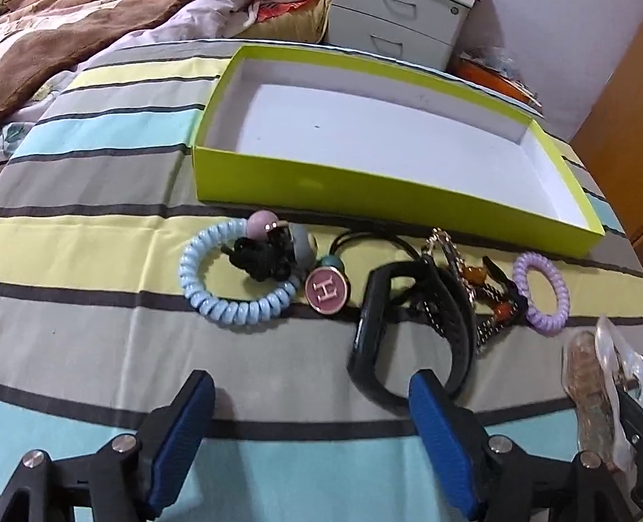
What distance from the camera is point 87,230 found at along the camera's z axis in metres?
0.15

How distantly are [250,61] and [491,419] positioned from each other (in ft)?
0.95

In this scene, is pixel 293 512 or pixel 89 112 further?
pixel 89 112

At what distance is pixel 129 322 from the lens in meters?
0.13

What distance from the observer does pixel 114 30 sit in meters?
0.43

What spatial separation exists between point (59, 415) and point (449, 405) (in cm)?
14.7

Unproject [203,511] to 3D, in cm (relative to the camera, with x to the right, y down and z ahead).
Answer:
(-4.2, 8.9, 9.1)

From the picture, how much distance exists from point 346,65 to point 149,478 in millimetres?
287

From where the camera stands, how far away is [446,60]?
2.710 feet

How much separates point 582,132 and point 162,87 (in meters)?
1.51

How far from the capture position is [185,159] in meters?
0.18

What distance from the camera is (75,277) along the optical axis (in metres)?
0.13

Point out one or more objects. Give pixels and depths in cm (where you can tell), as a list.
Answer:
- striped bedspread (57, 326): 11.6 cm
- black wristband (412, 326): 15.1 cm
- purple coil band (541, 302)
- blue coil band (236, 288)

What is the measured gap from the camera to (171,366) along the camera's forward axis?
12.0cm

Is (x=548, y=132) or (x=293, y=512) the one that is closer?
(x=293, y=512)

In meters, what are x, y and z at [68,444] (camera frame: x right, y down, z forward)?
(-0.100, 0.071, 0.091)

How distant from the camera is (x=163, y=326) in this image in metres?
0.13

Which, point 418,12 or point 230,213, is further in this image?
point 418,12
